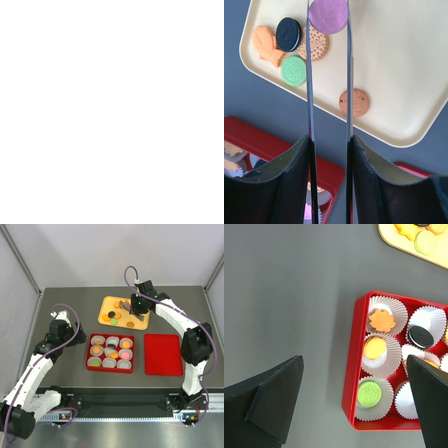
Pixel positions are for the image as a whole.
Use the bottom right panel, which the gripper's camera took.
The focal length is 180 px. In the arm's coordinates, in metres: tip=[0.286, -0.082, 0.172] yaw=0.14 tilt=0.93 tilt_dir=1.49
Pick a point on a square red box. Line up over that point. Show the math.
Square red box: at (358, 364)
Spot straight below the gripper: (328, 350)
Offset right in the image ≈ 0.035 m
Offset up in the image ≈ -0.017 m
Image right, in the arm's axes = (cos(yaw), sin(yaw)) = (cos(0.14), sin(0.14)) = (0.990, 0.140)
Image up, in the arm's axes = (-sin(yaw), cos(yaw)) = (-0.140, 0.990)
Move = offset right × image right + offset up × image up = 0.035 × (0.990, 0.140) + (-0.017) × (-0.140, 0.990) = (0.037, -0.012) m
Target = tip + move = (0.286, -0.082) + (0.037, -0.012) = (0.323, -0.094) m
Length of the move = √(0.037² + (-0.012)²) = 0.039 m
Lined up already (within 0.02 m)? 0.039 ≥ 0.02, so no
